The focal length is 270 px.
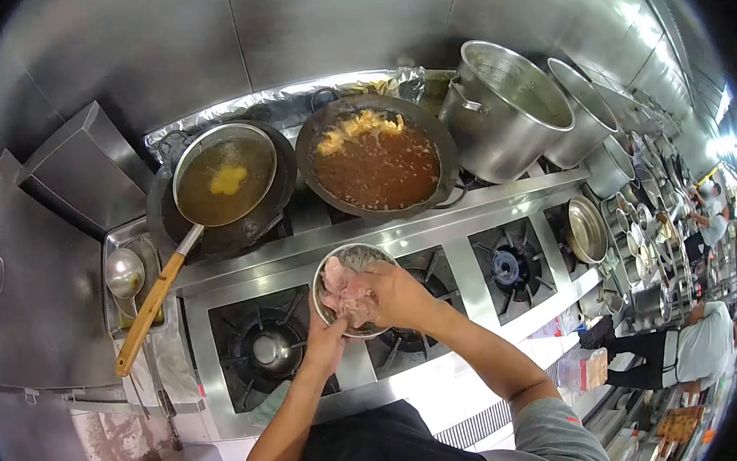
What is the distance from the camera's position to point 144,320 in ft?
1.110

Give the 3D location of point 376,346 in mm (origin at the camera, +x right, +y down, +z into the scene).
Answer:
(24, 304, 656)

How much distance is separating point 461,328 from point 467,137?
1.853 feet

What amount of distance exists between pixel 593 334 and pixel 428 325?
7.515 ft

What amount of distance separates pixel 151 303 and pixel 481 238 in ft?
2.976

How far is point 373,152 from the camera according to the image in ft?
2.213

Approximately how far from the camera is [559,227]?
2.854 feet

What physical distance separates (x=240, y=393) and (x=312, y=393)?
0.378 m

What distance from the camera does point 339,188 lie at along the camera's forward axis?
62.0 cm

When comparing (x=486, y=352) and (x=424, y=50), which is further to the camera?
(x=424, y=50)

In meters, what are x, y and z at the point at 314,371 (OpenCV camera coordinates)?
(-0.079, 0.211, 0.355)

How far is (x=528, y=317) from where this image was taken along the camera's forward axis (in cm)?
73.6

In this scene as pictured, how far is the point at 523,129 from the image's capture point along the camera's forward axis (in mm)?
590

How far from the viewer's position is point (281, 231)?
635mm

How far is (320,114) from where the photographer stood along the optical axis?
688 mm

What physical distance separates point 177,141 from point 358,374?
826 millimetres

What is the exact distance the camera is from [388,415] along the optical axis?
1.829 ft

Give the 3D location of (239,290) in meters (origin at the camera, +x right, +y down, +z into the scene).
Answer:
(-0.365, 0.169, 0.684)

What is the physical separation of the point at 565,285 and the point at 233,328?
44.98 inches
